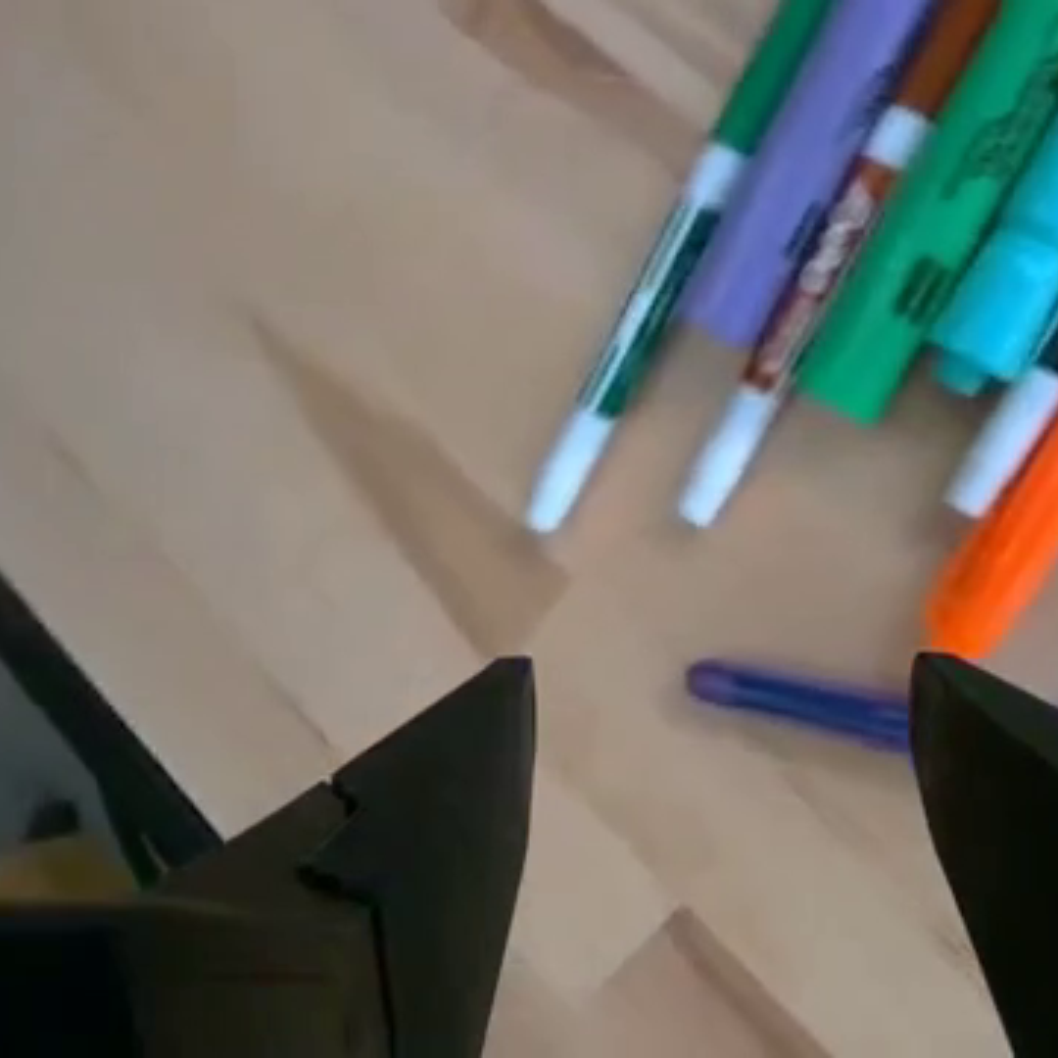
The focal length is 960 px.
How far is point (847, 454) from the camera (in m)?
0.199
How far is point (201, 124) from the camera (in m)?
0.247
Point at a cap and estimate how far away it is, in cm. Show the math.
Pixel: (753, 409)
Edges: (687, 522), (762, 395)
Span in the image = √((762 - 687)² + (522 - 395)²) = 147 px
Actual span ≈ 3.1 cm
Depth = focal length · actual span / span in the image = 960 · 3.1 / 147 = 20.2 cm
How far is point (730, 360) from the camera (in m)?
0.205
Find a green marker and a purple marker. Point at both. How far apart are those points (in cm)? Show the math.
Green marker: pixel (1021, 77), depth ≈ 16.6 cm
Purple marker: pixel (850, 72), depth ≈ 17.6 cm
Offset across the image ≈ 2.8 cm
Depth offset = 17.6 - 16.6 = 1.0 cm
Straight-line distance = √(offset across the image² + depth offset²) = √(2.8² + 1.0²) = 3.0 cm
